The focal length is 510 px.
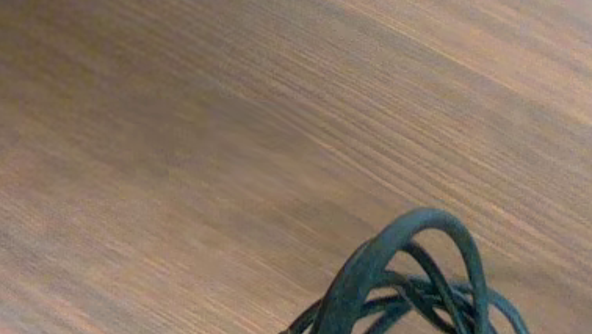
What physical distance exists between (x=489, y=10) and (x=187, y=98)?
0.718 ft

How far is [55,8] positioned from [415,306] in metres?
0.298

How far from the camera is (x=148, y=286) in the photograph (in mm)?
264

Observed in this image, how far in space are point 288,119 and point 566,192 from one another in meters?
0.171

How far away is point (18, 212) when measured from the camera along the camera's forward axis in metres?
0.281

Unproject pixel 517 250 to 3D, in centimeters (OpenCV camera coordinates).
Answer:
(12.4, 4.6, 27.6)

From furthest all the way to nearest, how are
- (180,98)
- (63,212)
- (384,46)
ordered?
(384,46) → (180,98) → (63,212)

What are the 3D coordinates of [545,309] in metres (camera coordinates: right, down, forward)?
(0.133, 0.076, 0.261)

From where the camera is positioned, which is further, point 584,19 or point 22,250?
point 584,19

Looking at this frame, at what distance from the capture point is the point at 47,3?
0.350 m

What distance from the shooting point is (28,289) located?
263 mm

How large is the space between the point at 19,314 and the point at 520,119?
304mm

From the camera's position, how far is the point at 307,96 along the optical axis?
320 millimetres

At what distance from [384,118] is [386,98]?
1.5 centimetres

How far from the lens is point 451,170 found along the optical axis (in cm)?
29.8

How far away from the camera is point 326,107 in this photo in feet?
1.038

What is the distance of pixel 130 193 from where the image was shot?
28.8cm

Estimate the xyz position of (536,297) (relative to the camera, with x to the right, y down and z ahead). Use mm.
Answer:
(129, 70, 264)

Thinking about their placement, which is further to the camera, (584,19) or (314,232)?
(584,19)

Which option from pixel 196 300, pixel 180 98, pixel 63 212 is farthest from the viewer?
pixel 180 98

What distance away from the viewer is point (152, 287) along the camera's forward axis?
264 millimetres

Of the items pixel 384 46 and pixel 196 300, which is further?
pixel 384 46

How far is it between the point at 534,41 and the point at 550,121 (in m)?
0.065
